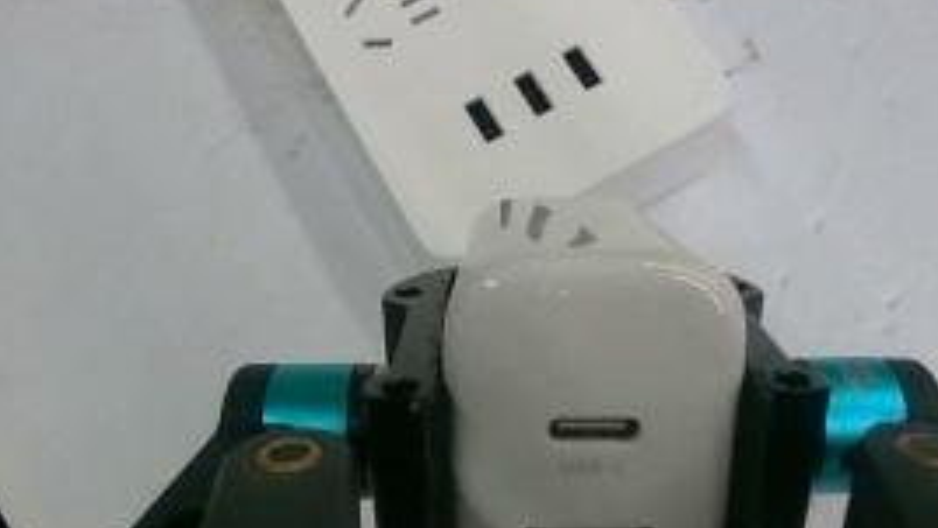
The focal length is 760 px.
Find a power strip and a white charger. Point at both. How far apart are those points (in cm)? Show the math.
Power strip: at (523, 71), depth ≈ 19.0 cm
White charger: at (593, 330), depth ≈ 8.4 cm
Offset in the image plane ≈ 7.1 cm
Depth offset = 19.0 - 8.4 = 10.6 cm
Straight-line distance = √(offset in the image plane² + depth offset²) = √(7.1² + 10.6²) = 12.8 cm
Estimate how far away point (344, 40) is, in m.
0.196
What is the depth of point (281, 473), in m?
0.074
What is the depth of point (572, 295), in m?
0.082
